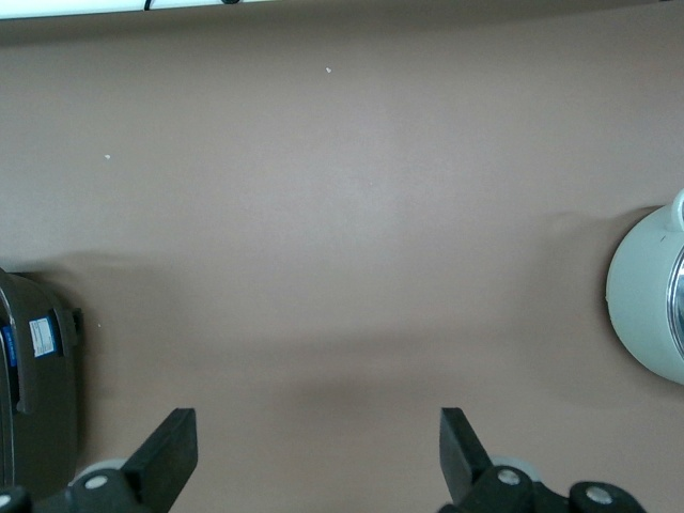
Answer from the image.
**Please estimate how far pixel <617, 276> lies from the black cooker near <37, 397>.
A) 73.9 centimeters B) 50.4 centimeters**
A)

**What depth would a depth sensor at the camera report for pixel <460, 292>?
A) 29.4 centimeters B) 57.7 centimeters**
B)

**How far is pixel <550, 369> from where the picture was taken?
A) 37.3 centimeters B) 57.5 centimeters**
B)

